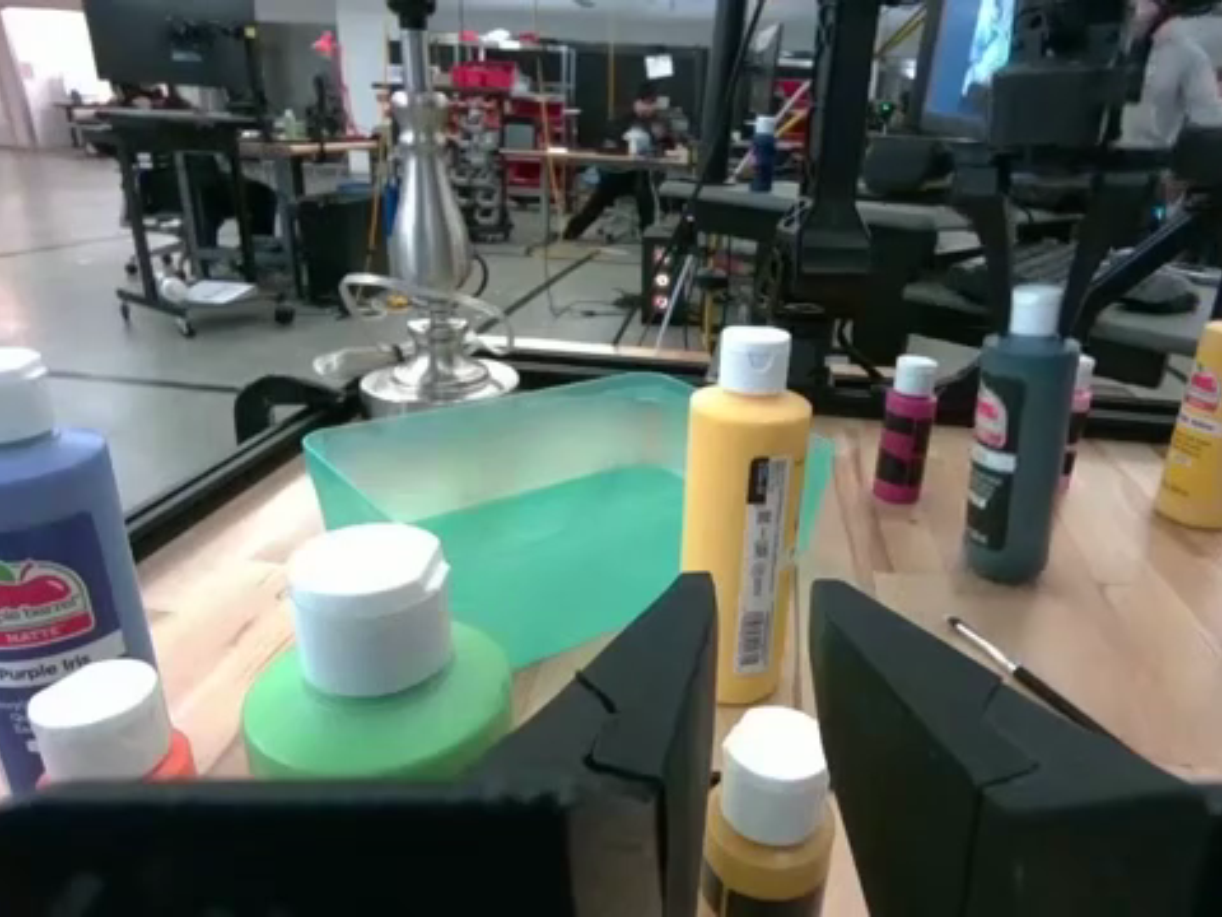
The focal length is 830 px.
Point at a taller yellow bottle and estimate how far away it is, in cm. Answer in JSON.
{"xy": [747, 411], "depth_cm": 32.0}
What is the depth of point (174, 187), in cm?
350.4
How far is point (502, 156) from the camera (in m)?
4.553
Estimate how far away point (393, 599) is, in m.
0.139
